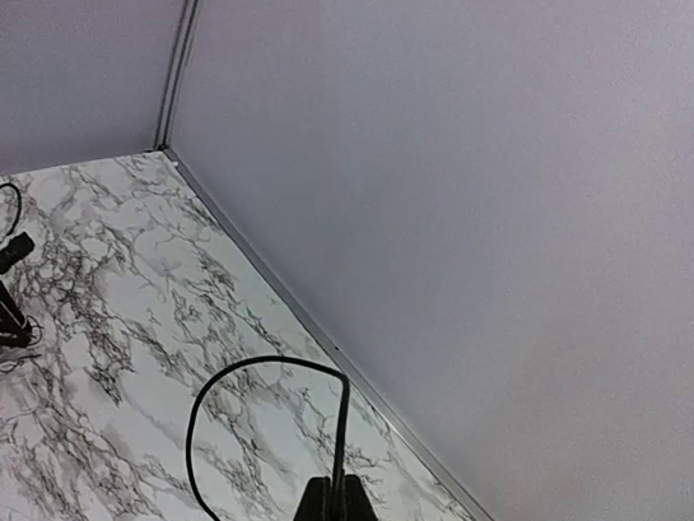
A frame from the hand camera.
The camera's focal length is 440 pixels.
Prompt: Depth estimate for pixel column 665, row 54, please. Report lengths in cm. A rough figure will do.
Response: 31

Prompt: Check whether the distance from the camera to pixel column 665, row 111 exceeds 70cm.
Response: No

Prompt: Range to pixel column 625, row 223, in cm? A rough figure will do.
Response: 38

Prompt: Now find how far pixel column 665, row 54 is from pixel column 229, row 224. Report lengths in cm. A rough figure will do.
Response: 74

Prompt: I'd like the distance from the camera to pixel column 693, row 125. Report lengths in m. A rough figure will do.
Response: 0.31

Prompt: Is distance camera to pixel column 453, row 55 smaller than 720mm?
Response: Yes

